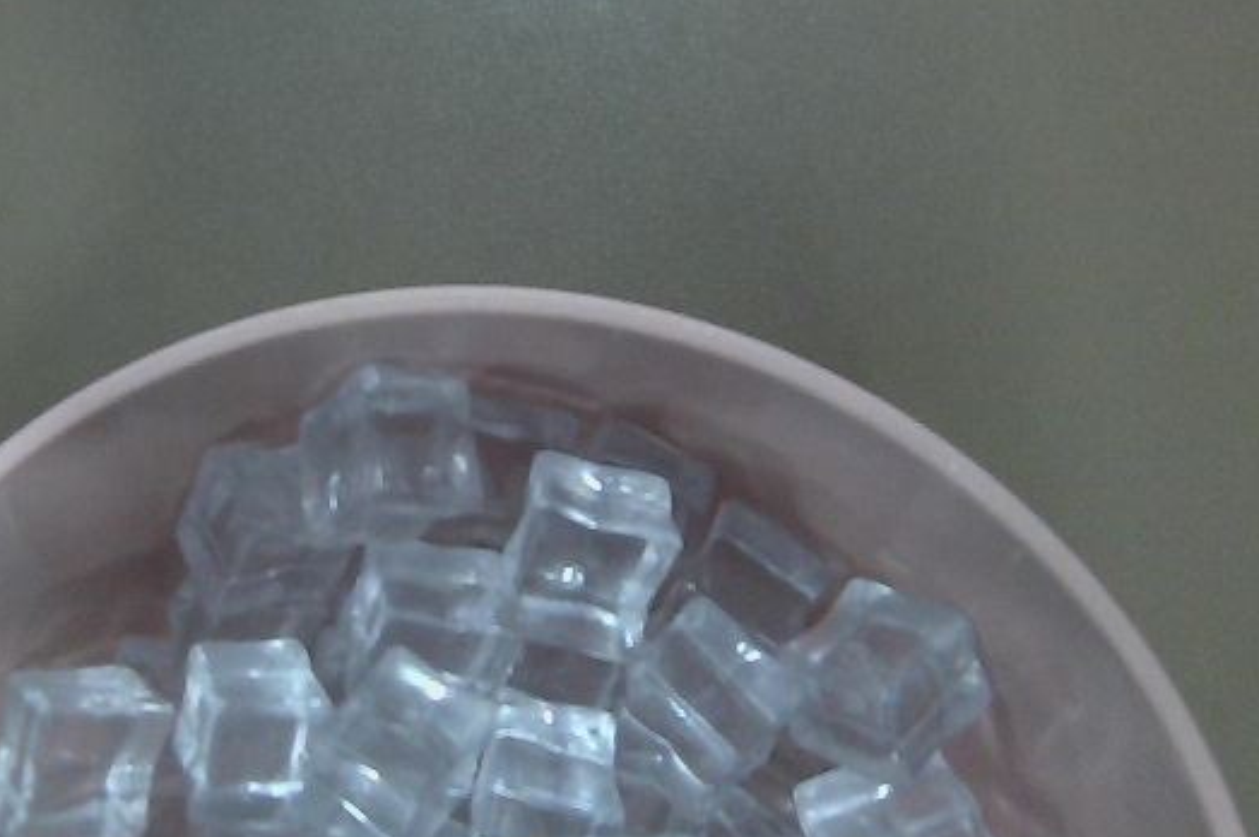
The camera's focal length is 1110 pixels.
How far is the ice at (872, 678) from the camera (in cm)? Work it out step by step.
Actual span ≈ 3.0 cm
Opposite edges: (787, 649), (979, 715)
Apparent span = √((979 − 787)² + (715 − 649)²) = 203 px
Depth = focal length × actual span / apparent span = 1110 × 3.0 / 203 = 16.4 cm
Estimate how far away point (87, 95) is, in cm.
24.7
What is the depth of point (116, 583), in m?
0.20
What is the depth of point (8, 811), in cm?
17.9
